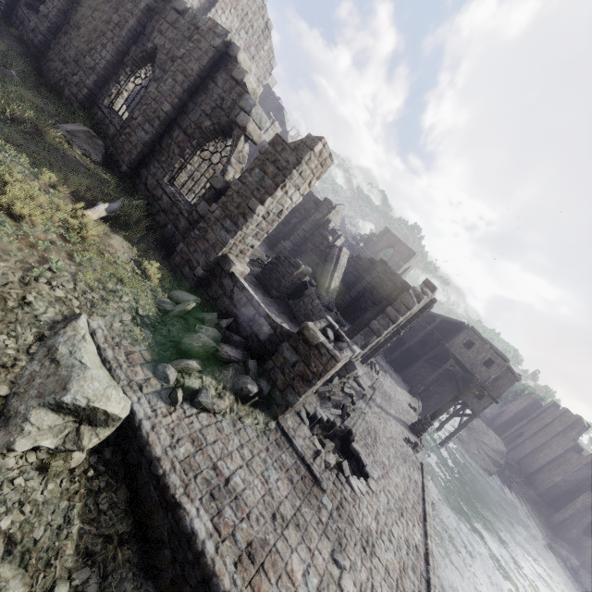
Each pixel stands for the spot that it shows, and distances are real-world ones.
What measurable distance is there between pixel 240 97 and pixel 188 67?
242cm

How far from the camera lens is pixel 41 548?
3.51 meters

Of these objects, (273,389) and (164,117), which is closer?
(273,389)

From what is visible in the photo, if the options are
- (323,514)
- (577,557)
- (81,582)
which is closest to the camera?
(81,582)

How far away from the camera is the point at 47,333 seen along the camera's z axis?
15.3ft

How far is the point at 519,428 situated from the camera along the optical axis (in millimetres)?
56562

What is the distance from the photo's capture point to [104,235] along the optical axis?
7531 mm

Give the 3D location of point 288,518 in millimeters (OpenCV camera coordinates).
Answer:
(-152, 4310, 5734)

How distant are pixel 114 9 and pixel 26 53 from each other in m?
4.94

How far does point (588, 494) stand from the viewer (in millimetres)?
34906

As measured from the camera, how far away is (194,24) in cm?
1069

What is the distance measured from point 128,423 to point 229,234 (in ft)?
18.4

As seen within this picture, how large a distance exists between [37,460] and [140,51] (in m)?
14.4

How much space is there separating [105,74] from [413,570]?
1987 cm

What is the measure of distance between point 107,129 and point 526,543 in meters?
43.9

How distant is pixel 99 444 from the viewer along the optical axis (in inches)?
180

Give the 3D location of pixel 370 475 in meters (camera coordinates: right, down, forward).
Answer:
(2.40, 5.80, 9.55)

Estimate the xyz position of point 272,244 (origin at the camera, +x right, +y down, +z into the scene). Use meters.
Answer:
(-1.98, -4.31, 24.83)

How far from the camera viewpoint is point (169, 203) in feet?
33.6

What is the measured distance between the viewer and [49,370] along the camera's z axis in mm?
4258

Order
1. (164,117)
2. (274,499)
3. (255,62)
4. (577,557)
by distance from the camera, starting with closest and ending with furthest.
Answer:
(274,499) < (164,117) < (255,62) < (577,557)

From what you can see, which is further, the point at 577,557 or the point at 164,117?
the point at 577,557

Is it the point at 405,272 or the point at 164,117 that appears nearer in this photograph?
the point at 164,117
